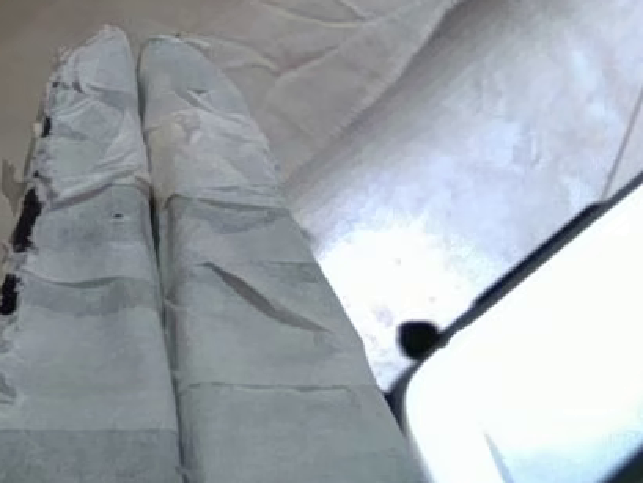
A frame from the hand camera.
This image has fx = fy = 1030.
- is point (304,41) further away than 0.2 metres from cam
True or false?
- true
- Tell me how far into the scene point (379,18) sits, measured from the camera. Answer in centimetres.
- 51.4 centimetres
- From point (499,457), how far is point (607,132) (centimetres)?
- 42.7 centimetres
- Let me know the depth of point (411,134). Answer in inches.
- 33.7 inches
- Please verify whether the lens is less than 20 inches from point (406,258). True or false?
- false
